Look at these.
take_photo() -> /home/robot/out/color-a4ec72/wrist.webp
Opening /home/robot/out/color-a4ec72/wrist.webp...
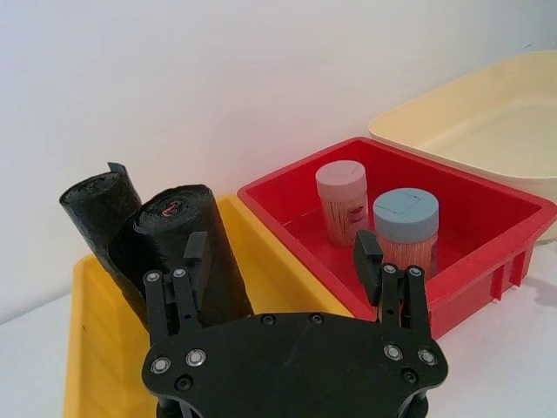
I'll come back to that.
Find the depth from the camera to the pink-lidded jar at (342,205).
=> About 0.329 m
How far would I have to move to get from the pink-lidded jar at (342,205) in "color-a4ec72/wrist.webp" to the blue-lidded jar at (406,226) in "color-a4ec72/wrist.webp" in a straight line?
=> About 0.087 m
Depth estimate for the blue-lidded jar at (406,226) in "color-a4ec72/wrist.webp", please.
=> About 0.250 m
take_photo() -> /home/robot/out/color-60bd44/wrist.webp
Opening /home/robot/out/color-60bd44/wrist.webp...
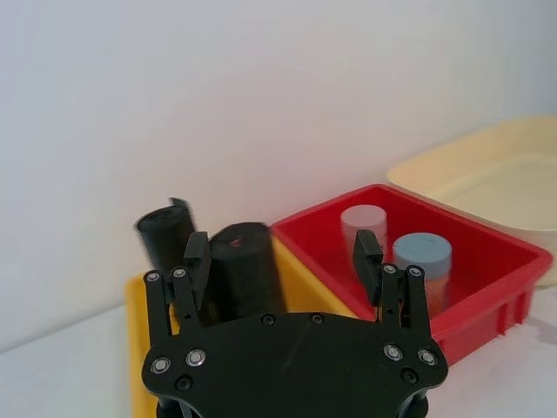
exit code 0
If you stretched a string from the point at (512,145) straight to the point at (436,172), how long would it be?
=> About 0.178 m
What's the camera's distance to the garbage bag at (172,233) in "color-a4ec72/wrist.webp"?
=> About 0.176 m
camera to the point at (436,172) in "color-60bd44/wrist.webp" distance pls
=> About 0.609 m
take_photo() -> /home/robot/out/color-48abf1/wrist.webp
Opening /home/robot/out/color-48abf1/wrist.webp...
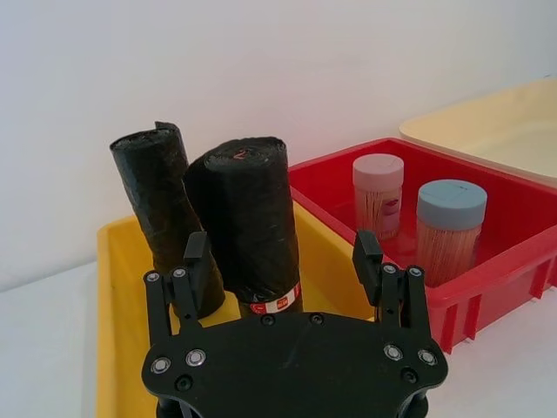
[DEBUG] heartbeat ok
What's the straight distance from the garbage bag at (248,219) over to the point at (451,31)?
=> About 0.540 m
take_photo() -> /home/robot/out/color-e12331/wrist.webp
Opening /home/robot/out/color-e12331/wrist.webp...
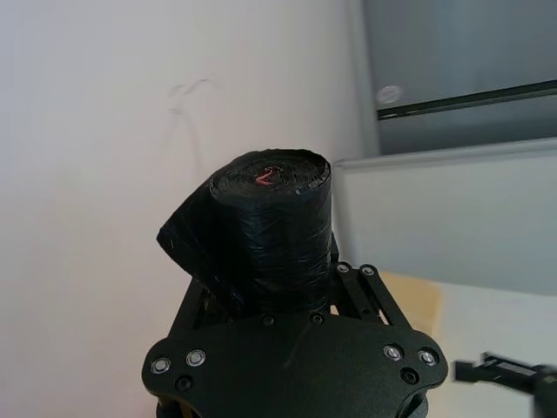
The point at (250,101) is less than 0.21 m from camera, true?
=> No
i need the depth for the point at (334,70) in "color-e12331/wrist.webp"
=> About 0.764 m
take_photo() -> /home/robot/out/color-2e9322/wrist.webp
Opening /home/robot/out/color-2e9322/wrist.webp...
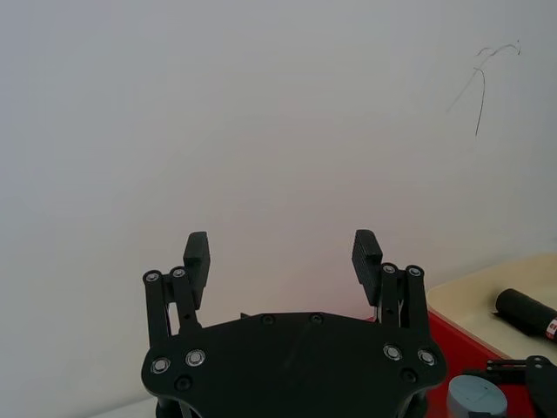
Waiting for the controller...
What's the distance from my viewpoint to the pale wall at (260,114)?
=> About 0.419 m
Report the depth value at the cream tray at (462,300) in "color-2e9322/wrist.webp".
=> About 0.595 m
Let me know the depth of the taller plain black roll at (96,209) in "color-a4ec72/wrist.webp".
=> About 0.238 m
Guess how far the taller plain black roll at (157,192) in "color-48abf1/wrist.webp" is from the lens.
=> About 0.246 m
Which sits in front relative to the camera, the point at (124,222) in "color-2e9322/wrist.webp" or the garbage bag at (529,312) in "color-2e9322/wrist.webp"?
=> The point at (124,222) in "color-2e9322/wrist.webp"
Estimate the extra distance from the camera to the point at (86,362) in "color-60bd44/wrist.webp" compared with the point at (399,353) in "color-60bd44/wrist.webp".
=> About 0.279 m
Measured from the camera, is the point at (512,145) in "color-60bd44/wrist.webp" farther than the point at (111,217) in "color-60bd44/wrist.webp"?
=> Yes
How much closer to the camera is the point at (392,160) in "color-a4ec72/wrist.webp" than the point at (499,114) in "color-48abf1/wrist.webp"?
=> 0.222 m
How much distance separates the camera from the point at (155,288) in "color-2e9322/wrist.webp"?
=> About 0.150 m
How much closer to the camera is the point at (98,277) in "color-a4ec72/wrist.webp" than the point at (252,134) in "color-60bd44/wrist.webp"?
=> 0.114 m
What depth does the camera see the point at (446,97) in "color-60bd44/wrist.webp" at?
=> About 0.626 m
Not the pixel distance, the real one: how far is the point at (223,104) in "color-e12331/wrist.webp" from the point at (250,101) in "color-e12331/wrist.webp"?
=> About 0.059 m
